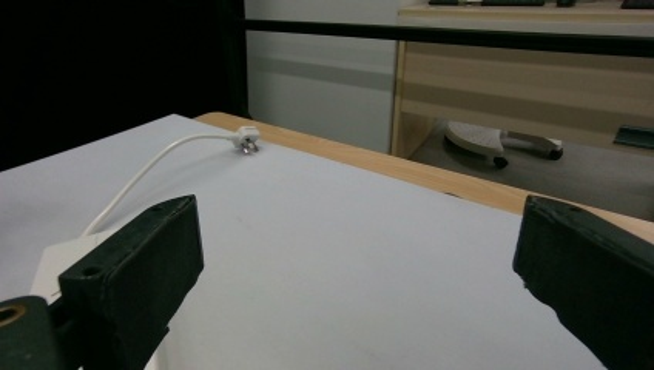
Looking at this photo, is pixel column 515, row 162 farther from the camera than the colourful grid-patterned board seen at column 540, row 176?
I can't find the colourful grid-patterned board in this picture.

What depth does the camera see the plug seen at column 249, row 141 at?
Its depth is about 500 mm.

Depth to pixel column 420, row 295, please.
That's 276 mm.

